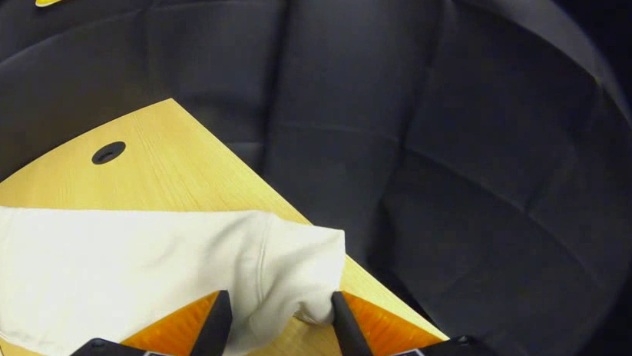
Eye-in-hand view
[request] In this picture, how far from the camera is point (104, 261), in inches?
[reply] 5.4 inches
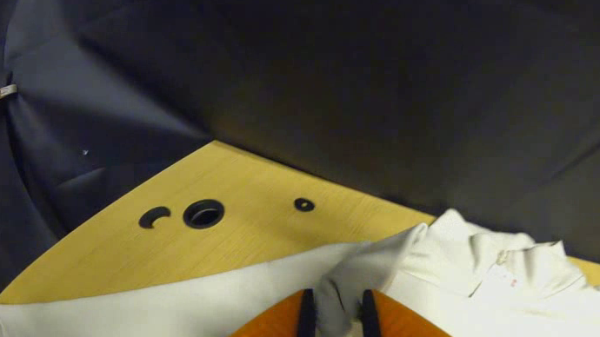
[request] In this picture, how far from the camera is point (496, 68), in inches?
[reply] 6.3 inches
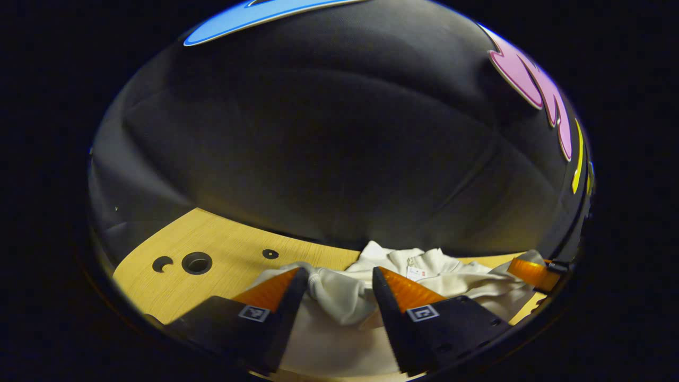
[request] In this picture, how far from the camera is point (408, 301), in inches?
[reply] 2.7 inches
